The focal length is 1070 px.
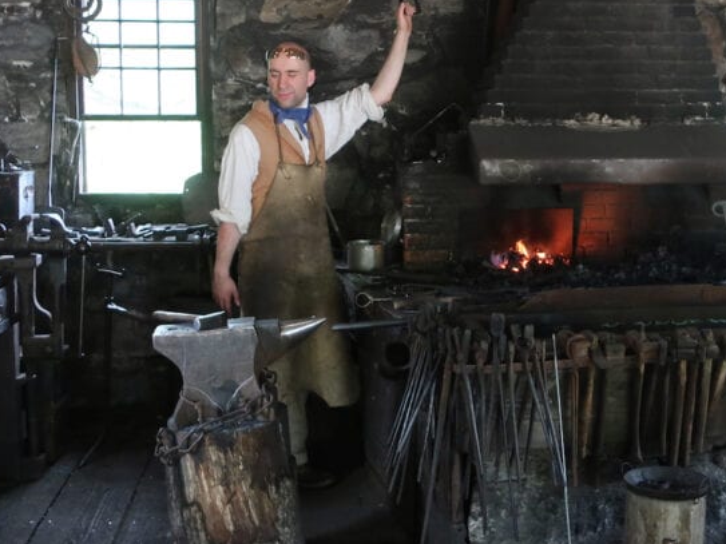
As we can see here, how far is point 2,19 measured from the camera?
19.9ft

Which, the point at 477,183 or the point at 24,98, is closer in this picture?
the point at 477,183

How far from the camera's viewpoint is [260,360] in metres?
3.83

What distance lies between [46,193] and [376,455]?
2.57 meters

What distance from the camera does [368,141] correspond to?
240 inches

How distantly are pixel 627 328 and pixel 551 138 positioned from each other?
1.16 metres

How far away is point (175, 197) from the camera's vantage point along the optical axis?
20.7 ft

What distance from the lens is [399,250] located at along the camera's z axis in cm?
549

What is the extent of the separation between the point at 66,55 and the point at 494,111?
2.57 metres

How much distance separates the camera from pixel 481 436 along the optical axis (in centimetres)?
364

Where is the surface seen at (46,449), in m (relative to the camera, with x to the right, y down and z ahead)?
(-1.52, 0.86, 5.43)

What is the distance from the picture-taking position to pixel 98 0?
583 cm

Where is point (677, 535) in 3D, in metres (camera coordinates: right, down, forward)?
(0.95, 0.80, 3.19)

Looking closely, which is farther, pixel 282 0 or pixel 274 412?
pixel 282 0

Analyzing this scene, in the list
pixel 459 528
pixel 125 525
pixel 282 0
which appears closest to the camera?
pixel 459 528

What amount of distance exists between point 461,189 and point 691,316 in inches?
59.5

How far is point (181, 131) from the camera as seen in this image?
6278 millimetres

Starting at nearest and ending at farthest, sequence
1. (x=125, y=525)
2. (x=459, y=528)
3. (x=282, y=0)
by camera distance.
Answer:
(x=459, y=528) < (x=125, y=525) < (x=282, y=0)

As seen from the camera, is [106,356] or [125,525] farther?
[106,356]

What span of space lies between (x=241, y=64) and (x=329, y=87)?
0.51 metres

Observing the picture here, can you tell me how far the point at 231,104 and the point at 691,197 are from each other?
260 centimetres

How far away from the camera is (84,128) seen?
6.30 m

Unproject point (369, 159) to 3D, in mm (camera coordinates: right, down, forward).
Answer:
(41, -642, 6095)
